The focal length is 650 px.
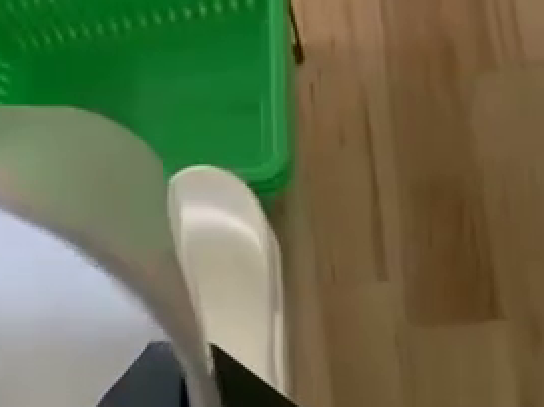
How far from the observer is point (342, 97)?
1.133 ft

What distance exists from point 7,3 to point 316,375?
0.820 feet

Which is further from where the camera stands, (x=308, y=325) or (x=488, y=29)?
(x=488, y=29)

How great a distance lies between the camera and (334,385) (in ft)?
0.980

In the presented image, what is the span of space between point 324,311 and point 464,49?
14.3cm

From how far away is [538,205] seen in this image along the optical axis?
31.1 centimetres

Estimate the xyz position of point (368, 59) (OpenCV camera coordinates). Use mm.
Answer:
(45, -71, 349)

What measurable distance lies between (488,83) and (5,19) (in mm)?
250

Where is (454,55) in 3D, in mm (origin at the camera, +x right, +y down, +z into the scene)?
(84, -70, 342)

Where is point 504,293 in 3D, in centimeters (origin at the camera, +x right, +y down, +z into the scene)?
(9.7, 4.0, 30.1)

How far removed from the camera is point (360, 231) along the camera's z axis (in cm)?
32.1

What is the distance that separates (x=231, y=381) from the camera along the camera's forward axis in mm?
87

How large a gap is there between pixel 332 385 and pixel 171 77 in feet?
0.580

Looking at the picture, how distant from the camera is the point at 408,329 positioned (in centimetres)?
30.2

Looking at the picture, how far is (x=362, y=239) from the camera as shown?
1.047 feet

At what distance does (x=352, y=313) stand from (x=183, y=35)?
170mm

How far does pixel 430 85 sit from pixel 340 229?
0.082m

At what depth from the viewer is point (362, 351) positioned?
0.302m

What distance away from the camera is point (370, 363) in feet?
0.984

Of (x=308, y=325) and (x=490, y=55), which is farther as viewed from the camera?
(x=490, y=55)
